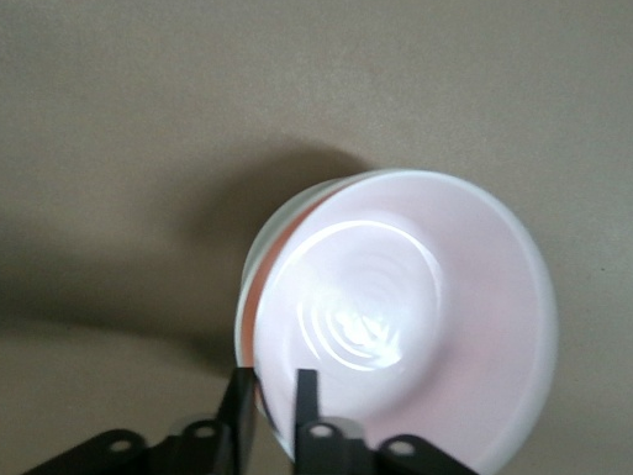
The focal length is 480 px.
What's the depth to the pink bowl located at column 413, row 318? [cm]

Roughly 22 cm.

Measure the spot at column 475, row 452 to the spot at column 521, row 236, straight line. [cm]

Roughly 9 cm.

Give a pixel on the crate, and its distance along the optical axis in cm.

Not in frame.

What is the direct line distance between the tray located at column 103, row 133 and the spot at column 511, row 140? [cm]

No tray in view.

